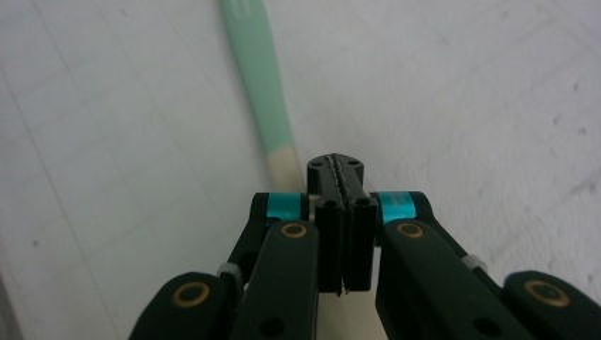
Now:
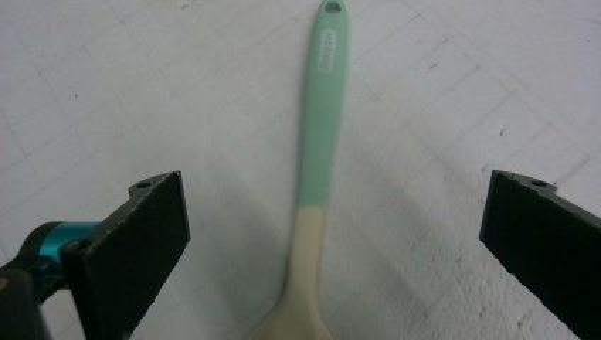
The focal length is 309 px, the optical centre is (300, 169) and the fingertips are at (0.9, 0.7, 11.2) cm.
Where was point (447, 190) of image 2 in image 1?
[516, 137]
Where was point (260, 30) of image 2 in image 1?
out of view
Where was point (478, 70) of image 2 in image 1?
[552, 22]
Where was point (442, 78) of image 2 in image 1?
[514, 27]
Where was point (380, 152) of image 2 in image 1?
[448, 94]
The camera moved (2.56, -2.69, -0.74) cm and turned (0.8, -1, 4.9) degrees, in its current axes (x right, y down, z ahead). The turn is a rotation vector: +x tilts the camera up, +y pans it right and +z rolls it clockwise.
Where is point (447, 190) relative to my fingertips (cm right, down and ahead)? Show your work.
In image 1: (516, 137)
Lens distortion: small
Without the rotation = (516, 137) rotated by (-0.8, 1, -4.9) degrees = (520, 122)
Shift in x = 520 - 447 = 73 px
Pixels from centre = 520 - 300 = 220 px
Depth = (focal length × move right - pixels from centre × move ahead) / shift = (309 × 2.56 - 220 × (-0.74)) / 73 = (791.04 - (-162.8)) / 73 = 953.84 / 73 = 13.1 cm
Right of the camera = (x - centre x) × depth / focal length = (447 - 300) × 13.1 / 309 = 6.2 cm
Down from the camera = (y - centre y) × depth / focal length = (190 - 169) × 13.1 / 309 = 0.9 cm
From the fingertips = (right, down, depth) - fingertips = (6.2, 0.9, 13.1) - (0.9, 0.7, 11.2) = (5.3, 0.2, 1.9) cm
Is that point where the fingertips would close? no
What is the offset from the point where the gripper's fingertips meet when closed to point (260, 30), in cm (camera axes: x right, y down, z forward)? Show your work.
In image 1: out of view, so can't triangulate
Estimated depth ≈ 15.6 cm
Right of the camera = (x - centre x) × depth / focal length = (260 - 300) × 15.6 / 309 = -2.0 cm
Down from the camera = (y - centre y) × depth / focal length = (30 - 169) × 15.6 / 309 = -7.0 cm
From the fingertips = (right, down, depth) - fingertips = (-2.0, -7.0, 15.6) - (0.9, 0.7, 11.2) = (-2.9, -7.7, 4.4) cm
Is that point where the fingertips would close? no
